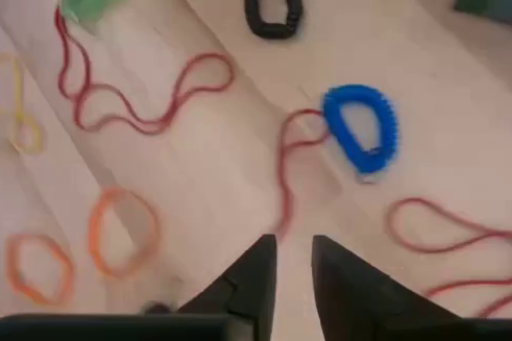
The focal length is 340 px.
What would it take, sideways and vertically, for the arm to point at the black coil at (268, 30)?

Left by 1.0 cm, then up by 7.7 cm.

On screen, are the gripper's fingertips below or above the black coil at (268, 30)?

Below.

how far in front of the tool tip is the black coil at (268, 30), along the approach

About 15.7 cm.

